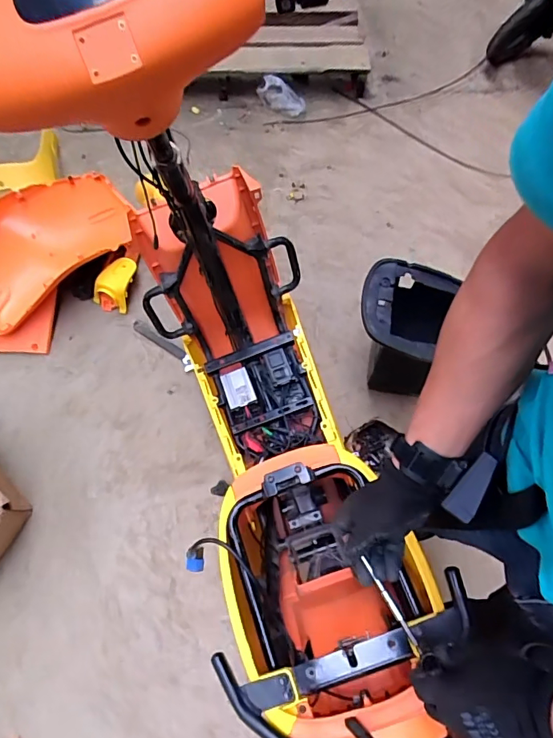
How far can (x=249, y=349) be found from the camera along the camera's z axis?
113.4cm

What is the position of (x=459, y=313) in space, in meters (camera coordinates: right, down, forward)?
(0.159, -0.046, 0.403)

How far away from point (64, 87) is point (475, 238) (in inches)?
58.79

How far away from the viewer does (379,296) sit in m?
1.110

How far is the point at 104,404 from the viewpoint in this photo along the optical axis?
1372 millimetres

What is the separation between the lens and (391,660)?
556 millimetres

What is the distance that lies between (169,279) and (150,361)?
47.5 cm

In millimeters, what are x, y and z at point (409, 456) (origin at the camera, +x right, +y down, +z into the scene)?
(131, 88, 446)

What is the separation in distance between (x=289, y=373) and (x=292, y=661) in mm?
622

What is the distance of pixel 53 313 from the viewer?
137.9cm

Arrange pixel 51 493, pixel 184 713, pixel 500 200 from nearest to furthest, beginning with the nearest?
pixel 184 713 < pixel 51 493 < pixel 500 200

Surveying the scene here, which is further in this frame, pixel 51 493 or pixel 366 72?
pixel 366 72

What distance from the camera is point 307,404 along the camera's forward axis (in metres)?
1.055

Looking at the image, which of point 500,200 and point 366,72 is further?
point 366,72

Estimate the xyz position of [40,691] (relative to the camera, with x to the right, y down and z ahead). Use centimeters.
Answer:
(-54.4, 74.4, 98.7)

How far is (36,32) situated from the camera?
0.399 metres

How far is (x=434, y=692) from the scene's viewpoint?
16.18 inches

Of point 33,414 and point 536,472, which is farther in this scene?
point 33,414

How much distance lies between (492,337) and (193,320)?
2.665ft

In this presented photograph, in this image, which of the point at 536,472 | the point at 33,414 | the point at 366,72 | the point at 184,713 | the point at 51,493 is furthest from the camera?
the point at 366,72

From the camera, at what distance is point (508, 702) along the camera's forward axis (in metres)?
0.368

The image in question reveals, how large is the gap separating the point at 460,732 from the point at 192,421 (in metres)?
1.035

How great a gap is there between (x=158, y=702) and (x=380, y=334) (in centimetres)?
97.4
